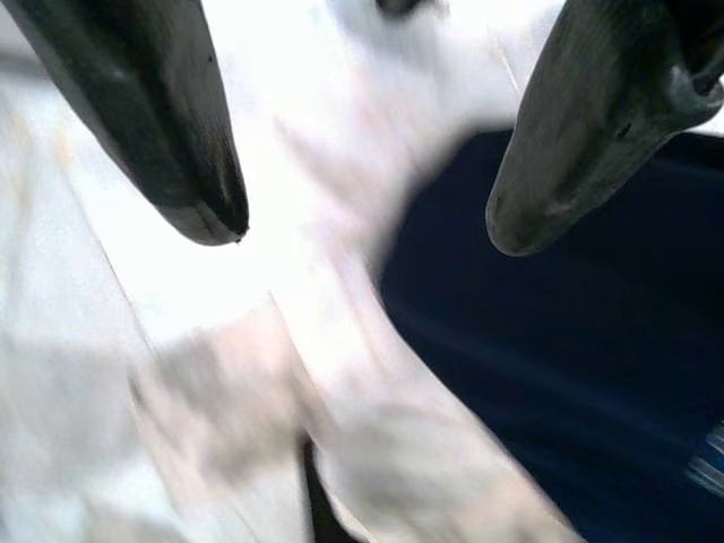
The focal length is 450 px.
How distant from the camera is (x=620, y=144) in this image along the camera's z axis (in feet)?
0.21

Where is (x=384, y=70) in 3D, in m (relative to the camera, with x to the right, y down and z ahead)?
(0.033, -0.298, 0.637)

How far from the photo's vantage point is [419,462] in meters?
0.85

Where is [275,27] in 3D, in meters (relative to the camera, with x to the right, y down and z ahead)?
(-0.114, -0.339, 0.600)

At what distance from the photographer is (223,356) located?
2.501 ft

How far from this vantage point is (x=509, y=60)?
640 mm

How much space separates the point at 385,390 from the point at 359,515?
0.27 m

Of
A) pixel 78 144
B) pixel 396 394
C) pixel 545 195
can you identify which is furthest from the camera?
pixel 396 394

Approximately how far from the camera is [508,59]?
63.9cm

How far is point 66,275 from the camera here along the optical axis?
0.71 m

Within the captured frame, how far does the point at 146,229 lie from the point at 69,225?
113 mm

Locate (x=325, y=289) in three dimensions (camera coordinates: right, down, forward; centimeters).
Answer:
(-5.8, 1.3, 73.9)

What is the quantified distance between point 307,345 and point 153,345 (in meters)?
0.25

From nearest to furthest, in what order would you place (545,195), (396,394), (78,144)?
(545,195), (78,144), (396,394)

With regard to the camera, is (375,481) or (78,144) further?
(375,481)

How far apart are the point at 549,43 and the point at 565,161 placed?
0.02m

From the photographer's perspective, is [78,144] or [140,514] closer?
[78,144]

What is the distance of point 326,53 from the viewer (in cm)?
62.0

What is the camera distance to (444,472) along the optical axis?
85.7 cm

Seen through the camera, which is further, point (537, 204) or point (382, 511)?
point (382, 511)

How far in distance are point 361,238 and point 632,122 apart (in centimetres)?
65.6

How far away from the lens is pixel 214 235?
0.09 m

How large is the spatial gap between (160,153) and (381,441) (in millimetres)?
834
